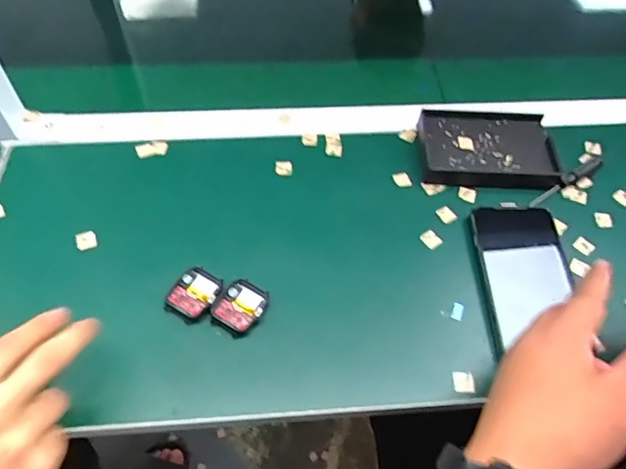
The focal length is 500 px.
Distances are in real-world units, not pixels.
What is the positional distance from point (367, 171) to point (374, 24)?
0.77 meters

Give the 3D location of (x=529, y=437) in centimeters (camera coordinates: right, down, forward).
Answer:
(11.6, 10.9, 26.8)

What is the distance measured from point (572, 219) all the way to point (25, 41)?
0.87m

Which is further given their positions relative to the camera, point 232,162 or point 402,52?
point 402,52

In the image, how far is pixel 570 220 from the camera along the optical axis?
1.612 feet

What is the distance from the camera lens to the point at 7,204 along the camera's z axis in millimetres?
484

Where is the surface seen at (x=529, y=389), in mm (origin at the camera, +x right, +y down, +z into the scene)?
(124, 89, 285)

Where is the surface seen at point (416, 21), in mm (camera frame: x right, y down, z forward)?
(229, -474, 1104)

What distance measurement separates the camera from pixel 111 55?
3.114ft

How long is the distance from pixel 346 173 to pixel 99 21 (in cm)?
63.0

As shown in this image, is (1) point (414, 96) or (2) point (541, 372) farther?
(1) point (414, 96)

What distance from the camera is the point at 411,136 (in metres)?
0.55

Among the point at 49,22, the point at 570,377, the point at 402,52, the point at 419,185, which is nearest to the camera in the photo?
the point at 570,377

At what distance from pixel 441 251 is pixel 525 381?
0.624ft

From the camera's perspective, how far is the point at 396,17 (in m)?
1.12

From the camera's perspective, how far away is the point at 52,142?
0.53 metres

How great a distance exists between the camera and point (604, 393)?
11.00 inches

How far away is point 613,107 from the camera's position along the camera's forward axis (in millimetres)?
604

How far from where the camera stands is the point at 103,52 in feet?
3.06

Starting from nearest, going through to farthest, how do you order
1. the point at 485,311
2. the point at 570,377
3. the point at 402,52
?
the point at 570,377 → the point at 485,311 → the point at 402,52

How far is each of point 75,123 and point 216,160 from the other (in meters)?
0.17

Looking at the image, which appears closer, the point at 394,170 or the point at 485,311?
the point at 485,311

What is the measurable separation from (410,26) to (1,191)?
94.0 cm
